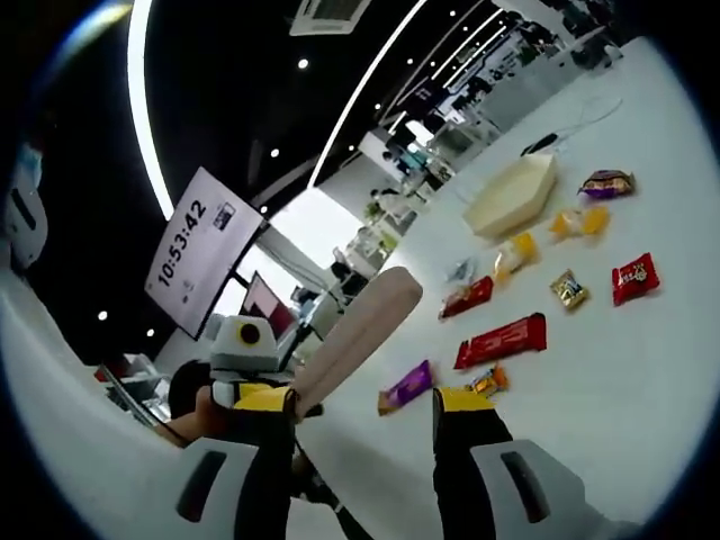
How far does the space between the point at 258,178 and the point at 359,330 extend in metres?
4.42

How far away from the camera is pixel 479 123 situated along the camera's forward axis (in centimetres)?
183.2

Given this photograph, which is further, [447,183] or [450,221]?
[447,183]

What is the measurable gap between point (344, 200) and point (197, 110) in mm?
4088

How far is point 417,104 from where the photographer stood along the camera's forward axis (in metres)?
2.26

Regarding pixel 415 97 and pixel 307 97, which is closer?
pixel 415 97

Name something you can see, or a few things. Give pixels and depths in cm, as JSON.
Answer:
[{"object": "container", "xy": [512, 197], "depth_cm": 34.9}]

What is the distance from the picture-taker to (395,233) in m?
4.06

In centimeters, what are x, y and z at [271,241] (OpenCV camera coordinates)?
(-206.7, -84.5, 496.5)

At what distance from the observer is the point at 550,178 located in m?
0.24

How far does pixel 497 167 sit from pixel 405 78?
5.73 m

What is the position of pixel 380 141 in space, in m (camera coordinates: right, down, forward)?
(0.409, -3.516, 5.322)

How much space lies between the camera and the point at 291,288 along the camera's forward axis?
486.9 cm

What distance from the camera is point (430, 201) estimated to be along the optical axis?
1.06m

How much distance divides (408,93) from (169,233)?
2.90 meters

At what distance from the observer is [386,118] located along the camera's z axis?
5262 millimetres

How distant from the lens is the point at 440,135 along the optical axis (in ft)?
5.65
